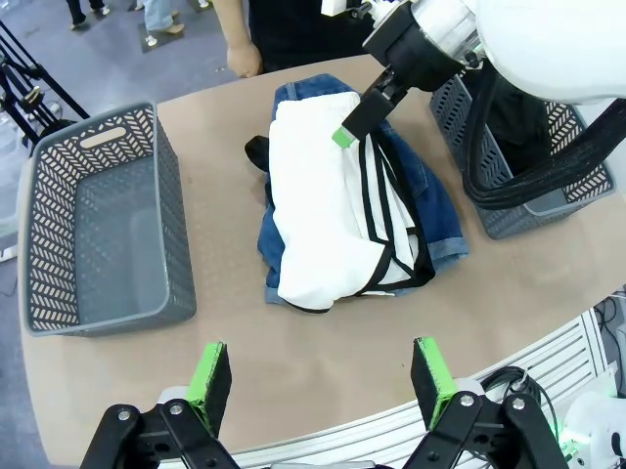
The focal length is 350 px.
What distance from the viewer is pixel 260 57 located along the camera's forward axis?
76.0cm

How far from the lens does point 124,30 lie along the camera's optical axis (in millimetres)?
1920

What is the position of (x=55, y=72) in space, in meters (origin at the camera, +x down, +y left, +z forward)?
(-1.145, 1.794, 1.807)

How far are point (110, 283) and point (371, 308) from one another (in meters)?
0.39

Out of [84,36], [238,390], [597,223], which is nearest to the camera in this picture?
[238,390]

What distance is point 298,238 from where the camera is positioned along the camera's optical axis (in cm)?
40.9

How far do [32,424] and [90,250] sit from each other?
1413 millimetres

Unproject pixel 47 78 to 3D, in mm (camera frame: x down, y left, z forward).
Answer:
(-628, 1051, 1017)

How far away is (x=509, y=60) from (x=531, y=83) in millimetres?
20

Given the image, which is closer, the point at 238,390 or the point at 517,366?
the point at 238,390

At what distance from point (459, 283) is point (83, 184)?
2.100 feet

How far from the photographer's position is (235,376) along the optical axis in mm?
442

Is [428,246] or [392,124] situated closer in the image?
[428,246]

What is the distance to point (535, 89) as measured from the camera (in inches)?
6.59

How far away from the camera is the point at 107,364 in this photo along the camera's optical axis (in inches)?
17.33

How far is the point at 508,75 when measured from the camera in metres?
0.18

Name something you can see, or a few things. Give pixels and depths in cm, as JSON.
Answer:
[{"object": "table", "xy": [127, 391], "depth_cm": 42.9}]

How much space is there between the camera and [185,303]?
0.42 metres
